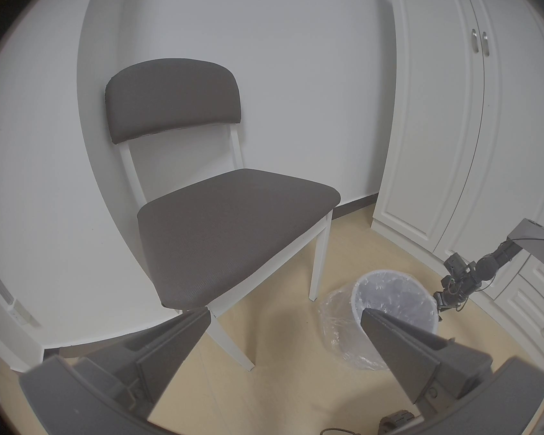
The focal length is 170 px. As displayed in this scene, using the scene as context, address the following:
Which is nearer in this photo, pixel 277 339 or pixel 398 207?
pixel 277 339

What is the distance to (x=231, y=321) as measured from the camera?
20.66 inches

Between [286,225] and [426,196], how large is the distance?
758mm

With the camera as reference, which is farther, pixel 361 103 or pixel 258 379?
pixel 361 103

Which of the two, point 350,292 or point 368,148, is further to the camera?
point 368,148

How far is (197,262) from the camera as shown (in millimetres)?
192

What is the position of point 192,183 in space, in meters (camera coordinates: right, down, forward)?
(-0.284, -0.125, 0.565)

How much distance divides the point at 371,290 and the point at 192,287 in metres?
0.41

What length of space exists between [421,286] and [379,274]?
12.7 centimetres

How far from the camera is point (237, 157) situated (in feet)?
1.84

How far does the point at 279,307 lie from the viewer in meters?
0.56

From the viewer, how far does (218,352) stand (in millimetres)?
425

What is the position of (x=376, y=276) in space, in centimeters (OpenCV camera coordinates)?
(27.5, 15.4, 37.3)

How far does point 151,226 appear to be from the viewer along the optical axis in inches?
10.83

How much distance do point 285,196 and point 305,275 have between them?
18.69 inches

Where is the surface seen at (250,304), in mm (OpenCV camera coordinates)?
(-86, 327, 581)

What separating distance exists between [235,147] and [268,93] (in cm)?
25.7

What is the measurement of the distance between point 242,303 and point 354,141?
1009 mm

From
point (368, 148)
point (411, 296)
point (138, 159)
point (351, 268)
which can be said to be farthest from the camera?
point (368, 148)

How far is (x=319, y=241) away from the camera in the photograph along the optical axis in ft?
1.42

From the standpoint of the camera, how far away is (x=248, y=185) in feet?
1.33

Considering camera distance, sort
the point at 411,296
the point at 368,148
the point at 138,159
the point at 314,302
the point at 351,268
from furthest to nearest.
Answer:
the point at 368,148
the point at 351,268
the point at 314,302
the point at 138,159
the point at 411,296

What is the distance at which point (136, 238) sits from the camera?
0.35 meters
